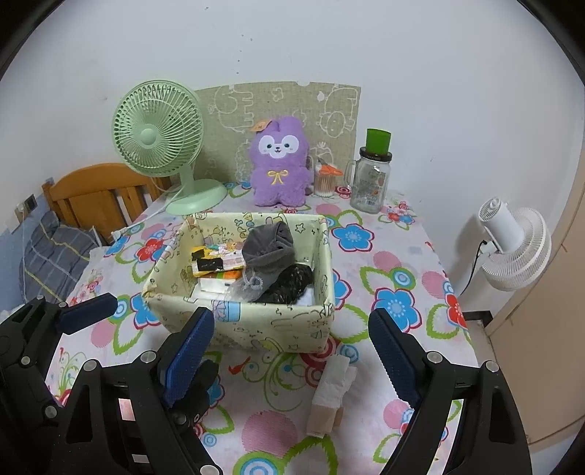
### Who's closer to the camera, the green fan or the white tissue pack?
The white tissue pack, by the look of it.

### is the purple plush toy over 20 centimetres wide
No.

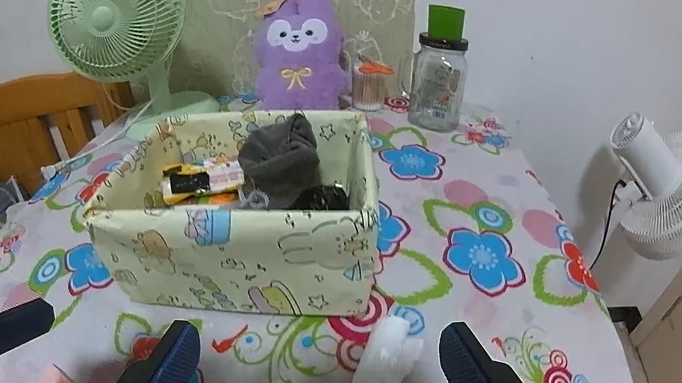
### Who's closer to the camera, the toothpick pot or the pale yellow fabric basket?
The pale yellow fabric basket, by the look of it.

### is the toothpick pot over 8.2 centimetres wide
No.

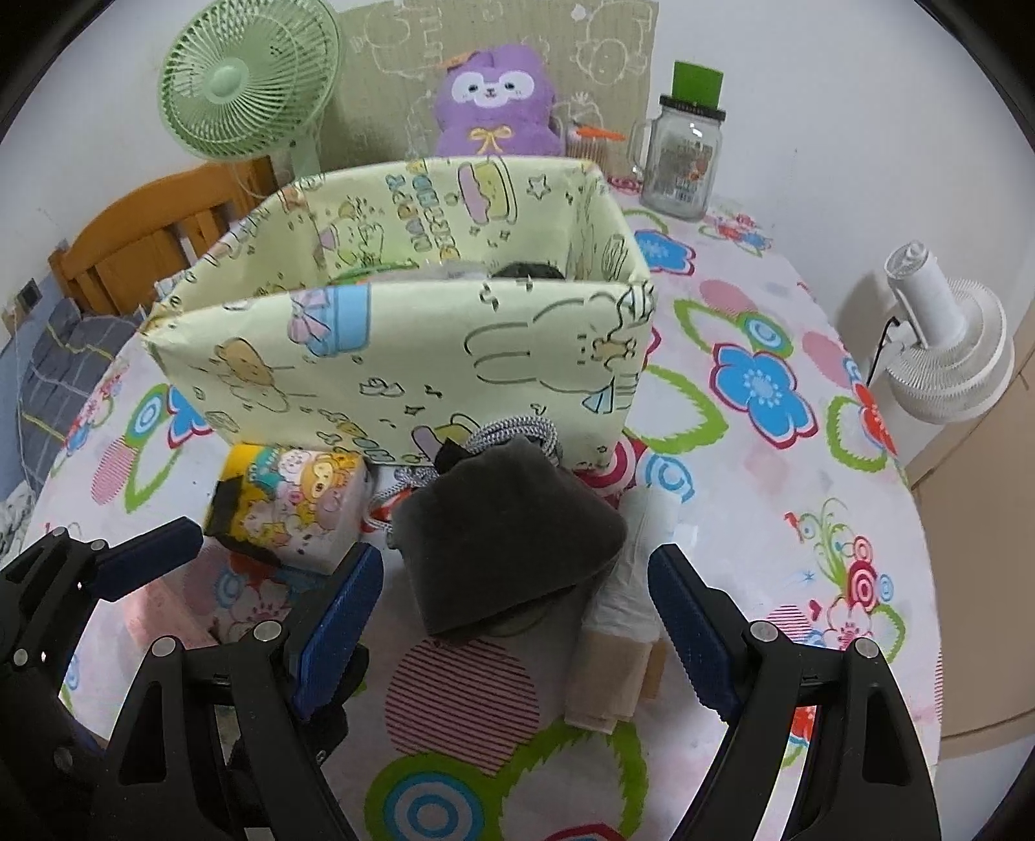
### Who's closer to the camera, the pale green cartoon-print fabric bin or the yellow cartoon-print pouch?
The pale green cartoon-print fabric bin, by the look of it.

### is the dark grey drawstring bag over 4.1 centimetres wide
Yes.

